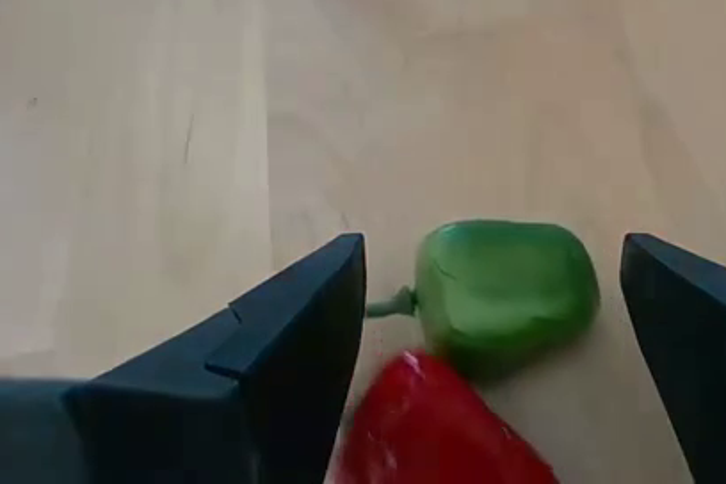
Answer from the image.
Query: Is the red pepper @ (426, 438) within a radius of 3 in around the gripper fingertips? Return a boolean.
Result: true
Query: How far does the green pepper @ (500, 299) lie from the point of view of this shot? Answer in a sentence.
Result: It's about 4.0 in away.
